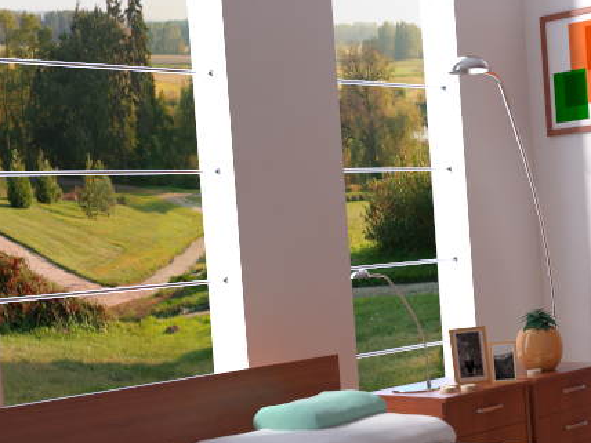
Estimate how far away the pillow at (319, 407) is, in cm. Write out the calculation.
Edge pixels: (255, 427), (380, 396)
True size ≈ 39.7 cm
Size in pixels = √((380 - 255)² + (427 - 396)²) = 129 px
Focal length ≈ 1220 px
Depth = focal length · true size / size in pixels = 1220 · 39.7 / 129 = 375.5 cm
